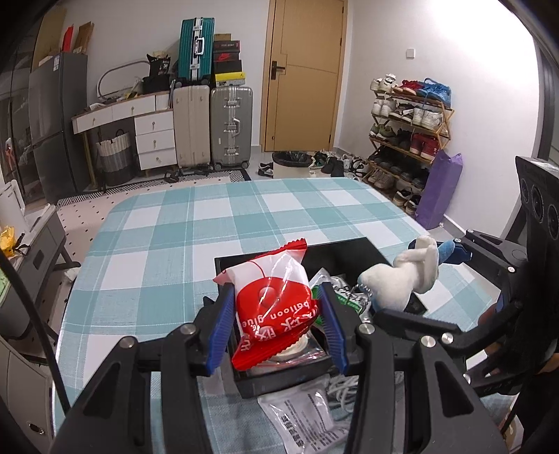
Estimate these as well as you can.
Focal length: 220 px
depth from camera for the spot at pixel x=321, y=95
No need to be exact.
204 cm
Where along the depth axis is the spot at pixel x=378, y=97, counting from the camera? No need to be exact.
139 cm
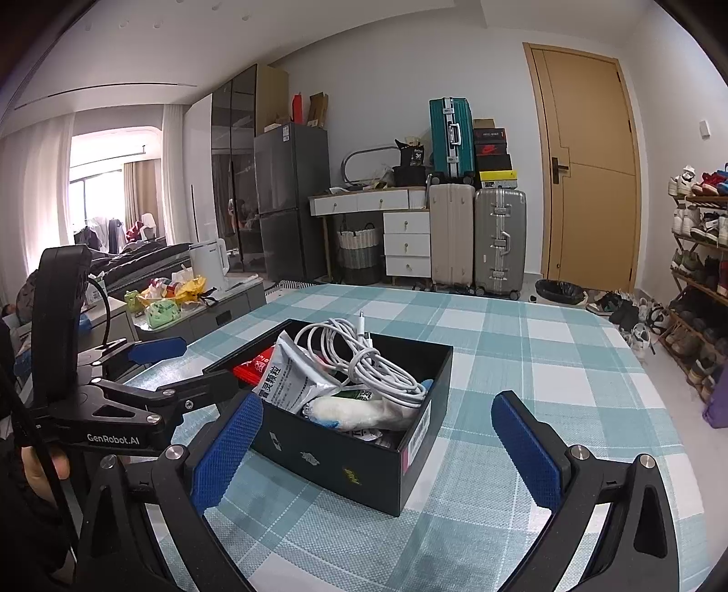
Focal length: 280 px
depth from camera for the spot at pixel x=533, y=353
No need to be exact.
36 cm
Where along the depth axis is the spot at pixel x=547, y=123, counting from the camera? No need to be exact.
150 cm
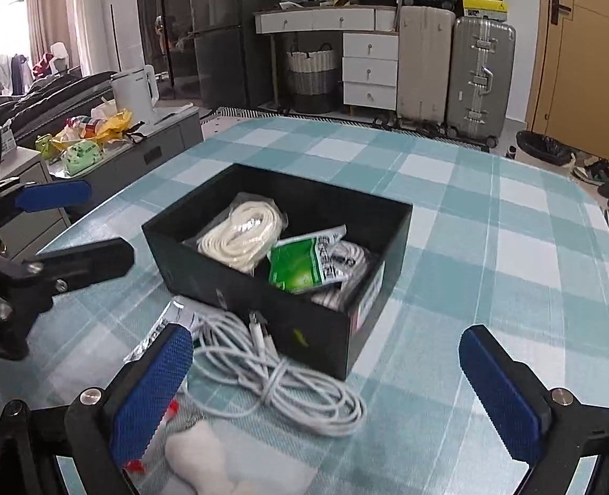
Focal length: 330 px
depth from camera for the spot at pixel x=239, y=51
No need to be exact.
213 cm
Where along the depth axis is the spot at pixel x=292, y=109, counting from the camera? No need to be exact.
235 cm
